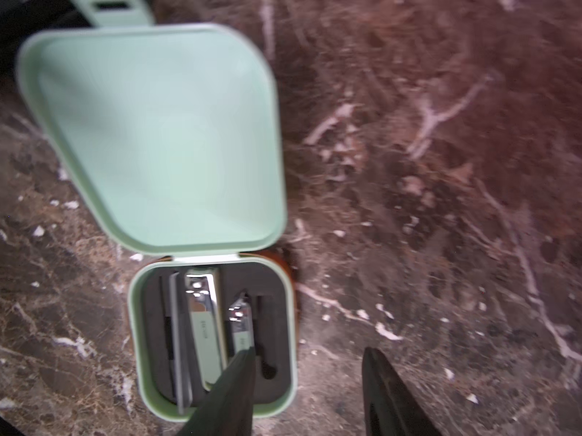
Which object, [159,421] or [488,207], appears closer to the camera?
[488,207]

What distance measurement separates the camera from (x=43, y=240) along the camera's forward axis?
0.606 feet

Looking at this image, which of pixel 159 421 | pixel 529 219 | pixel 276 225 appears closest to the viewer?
pixel 276 225

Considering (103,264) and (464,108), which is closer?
(464,108)

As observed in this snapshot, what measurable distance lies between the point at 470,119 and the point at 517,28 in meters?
0.060

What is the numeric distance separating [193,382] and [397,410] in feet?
0.523

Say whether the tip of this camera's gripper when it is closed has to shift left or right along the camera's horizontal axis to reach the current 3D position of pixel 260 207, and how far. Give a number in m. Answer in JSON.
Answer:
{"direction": "left", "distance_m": 0.023}

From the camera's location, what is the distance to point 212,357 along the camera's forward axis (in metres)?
0.168

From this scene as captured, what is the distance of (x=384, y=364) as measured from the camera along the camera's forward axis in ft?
0.260

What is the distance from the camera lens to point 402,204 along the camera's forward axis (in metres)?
0.169

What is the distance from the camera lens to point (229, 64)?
9.9 cm

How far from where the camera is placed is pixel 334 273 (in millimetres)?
176

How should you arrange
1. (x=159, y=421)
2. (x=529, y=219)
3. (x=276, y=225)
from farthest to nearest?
(x=159, y=421) → (x=529, y=219) → (x=276, y=225)

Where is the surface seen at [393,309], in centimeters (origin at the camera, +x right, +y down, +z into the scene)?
(7.6, 6.3, 17.6)

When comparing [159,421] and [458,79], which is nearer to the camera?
[458,79]

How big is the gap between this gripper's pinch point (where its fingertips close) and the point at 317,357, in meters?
0.100

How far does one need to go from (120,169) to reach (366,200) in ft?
0.468

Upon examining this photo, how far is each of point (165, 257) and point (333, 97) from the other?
0.484ft

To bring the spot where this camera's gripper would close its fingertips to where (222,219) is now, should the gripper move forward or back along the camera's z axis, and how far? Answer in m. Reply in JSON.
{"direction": "forward", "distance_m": 0.048}

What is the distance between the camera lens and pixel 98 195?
0.131 metres

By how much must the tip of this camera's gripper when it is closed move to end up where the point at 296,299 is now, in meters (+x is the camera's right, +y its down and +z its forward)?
(-0.002, 0.003, 0.085)

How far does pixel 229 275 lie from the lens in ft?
0.543

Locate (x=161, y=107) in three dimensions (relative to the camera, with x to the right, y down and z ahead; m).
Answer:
(-0.054, -0.044, 0.108)

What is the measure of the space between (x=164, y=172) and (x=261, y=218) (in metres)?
0.053

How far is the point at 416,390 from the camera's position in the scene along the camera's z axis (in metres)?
0.180

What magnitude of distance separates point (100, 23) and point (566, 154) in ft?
0.887

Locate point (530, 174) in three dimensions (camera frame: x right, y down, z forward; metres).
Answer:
(0.169, -0.029, 0.162)
